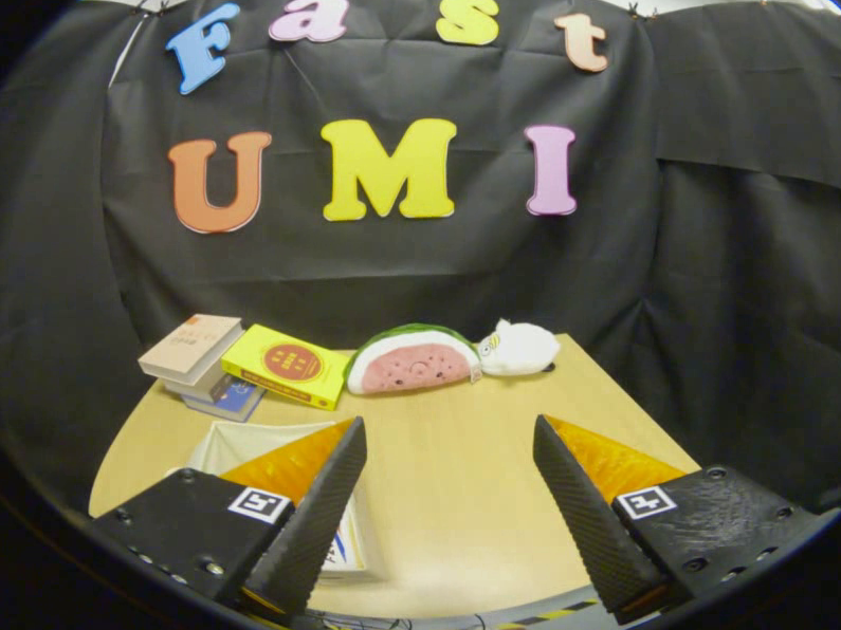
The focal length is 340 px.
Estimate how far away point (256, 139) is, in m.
0.75
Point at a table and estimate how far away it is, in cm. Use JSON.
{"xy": [449, 521], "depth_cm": 36.5}
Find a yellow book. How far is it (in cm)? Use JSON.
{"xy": [285, 367], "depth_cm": 62.6}
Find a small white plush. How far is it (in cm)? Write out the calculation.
Location: (518, 348)
Edges: (477, 348), (560, 348)
Span in the image = 560 - 477 = 83 px
Physical span ~ 19.2 cm
Depth = focal length * physical span / span in the image = 340 * 19.2 / 83 = 78.7 cm
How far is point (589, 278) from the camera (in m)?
1.05
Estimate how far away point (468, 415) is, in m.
0.63
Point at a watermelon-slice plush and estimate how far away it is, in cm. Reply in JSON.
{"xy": [414, 360], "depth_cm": 68.3}
